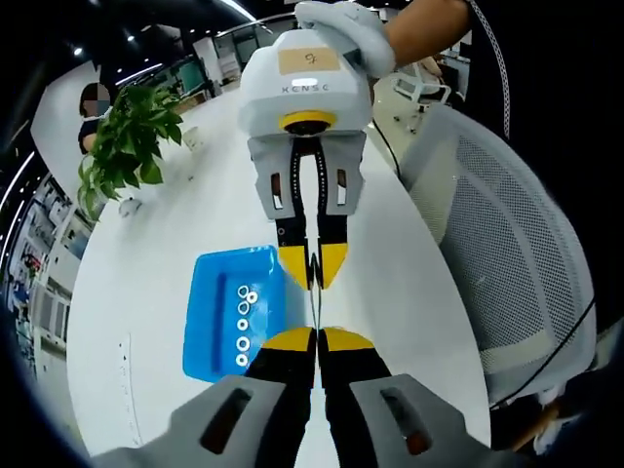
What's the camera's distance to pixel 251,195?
15.3 inches

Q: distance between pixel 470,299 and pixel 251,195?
17.0 inches

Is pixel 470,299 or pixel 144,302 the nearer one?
pixel 470,299

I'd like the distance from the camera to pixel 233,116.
28.5 inches

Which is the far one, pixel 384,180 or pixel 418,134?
pixel 384,180

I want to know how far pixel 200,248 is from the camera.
13.2 inches

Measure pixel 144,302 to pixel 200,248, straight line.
6.8 inches

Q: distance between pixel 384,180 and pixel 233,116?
28.7 inches

